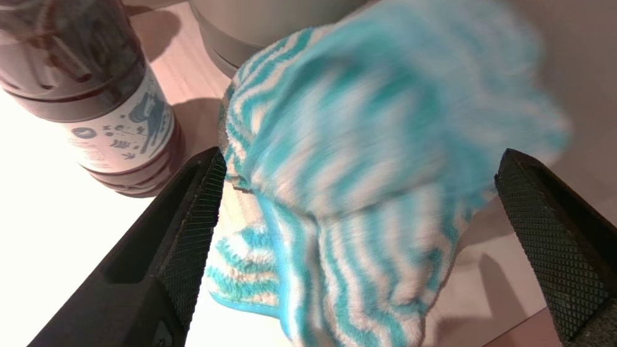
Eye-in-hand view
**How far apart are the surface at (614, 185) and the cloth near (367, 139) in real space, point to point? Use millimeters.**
140 millimetres

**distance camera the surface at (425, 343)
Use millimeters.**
241 millimetres

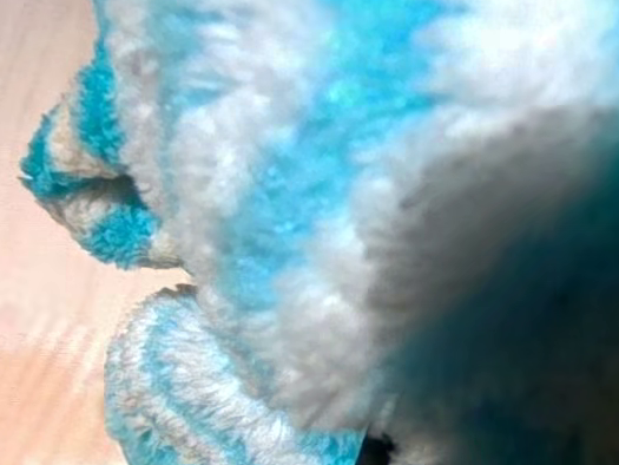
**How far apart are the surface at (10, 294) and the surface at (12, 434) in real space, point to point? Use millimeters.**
50 millimetres

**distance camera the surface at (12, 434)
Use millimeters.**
274 millimetres

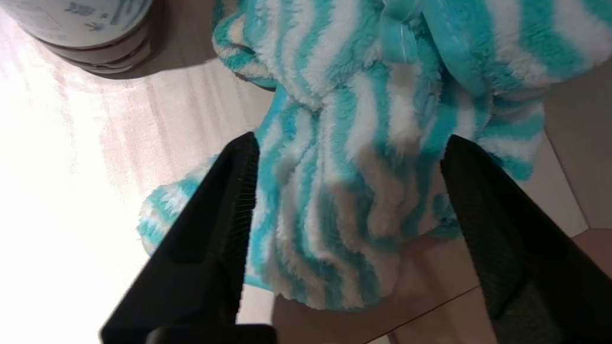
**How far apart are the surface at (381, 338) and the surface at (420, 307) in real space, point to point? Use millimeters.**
28 millimetres

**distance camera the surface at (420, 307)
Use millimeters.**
214 millimetres

